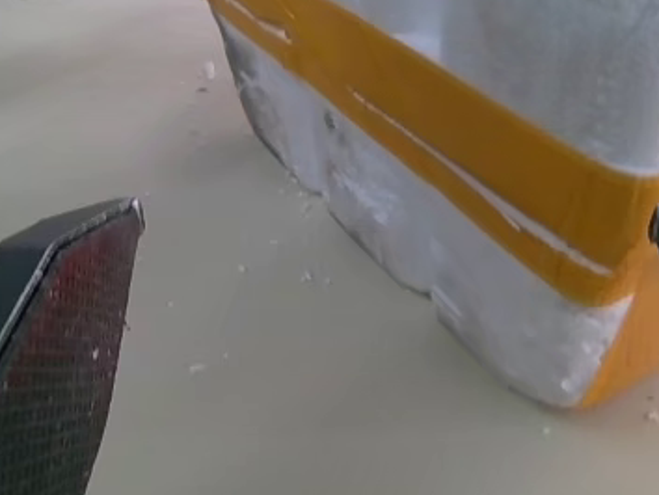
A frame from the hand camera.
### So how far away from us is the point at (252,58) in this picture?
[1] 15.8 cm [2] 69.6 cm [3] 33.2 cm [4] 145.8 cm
3

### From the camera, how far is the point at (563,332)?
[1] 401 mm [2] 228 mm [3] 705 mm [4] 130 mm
2

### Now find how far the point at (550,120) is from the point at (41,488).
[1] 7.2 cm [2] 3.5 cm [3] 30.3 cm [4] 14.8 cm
4

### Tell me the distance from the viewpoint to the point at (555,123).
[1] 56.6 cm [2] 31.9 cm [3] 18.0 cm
3

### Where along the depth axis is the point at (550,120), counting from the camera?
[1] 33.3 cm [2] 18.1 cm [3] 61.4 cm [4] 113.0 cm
2

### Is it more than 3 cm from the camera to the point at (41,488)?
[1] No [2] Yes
2

